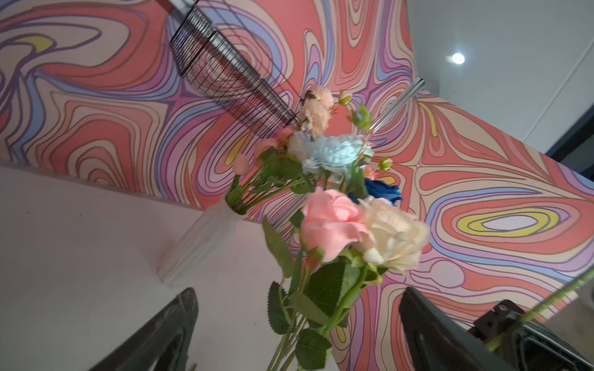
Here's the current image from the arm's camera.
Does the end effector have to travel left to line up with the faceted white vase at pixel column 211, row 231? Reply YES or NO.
YES
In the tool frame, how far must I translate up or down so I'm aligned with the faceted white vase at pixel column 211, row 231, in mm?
196 mm down
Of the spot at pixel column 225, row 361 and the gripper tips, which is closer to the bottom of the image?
the spot at pixel column 225, row 361
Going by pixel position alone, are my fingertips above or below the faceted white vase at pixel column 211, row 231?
below
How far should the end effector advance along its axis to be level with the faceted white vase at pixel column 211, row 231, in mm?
286 mm
